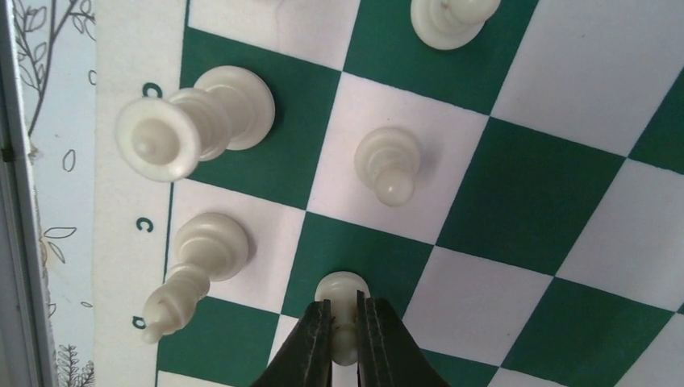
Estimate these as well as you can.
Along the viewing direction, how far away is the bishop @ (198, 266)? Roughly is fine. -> About 8 centimeters
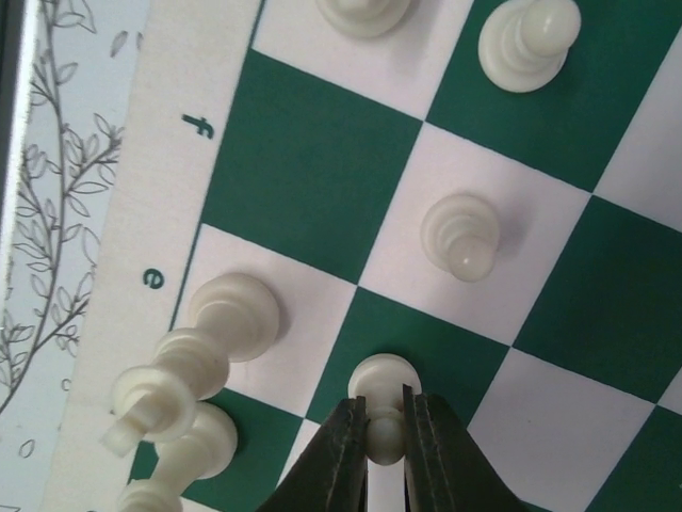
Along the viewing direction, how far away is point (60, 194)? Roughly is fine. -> About 11 centimeters
